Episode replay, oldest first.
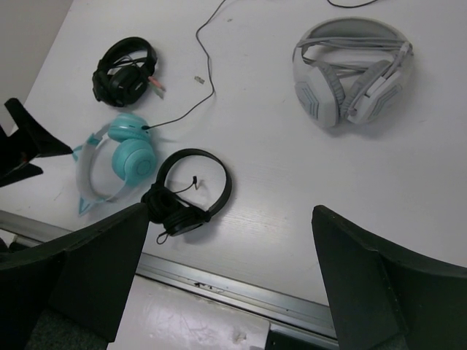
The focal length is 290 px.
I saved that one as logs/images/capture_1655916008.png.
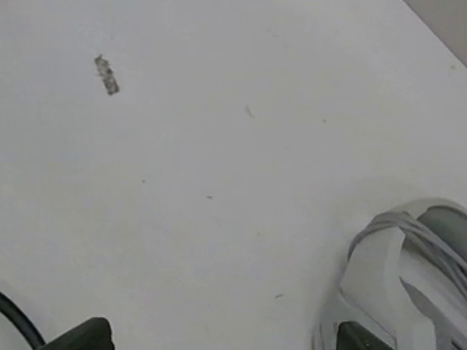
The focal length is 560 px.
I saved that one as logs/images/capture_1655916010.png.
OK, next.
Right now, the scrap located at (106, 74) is 12.3 in from the gripper tips.
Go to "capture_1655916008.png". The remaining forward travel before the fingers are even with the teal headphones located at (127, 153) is 11.5 in.
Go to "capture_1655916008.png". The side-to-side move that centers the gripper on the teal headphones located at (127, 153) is 8.2 in to the left.
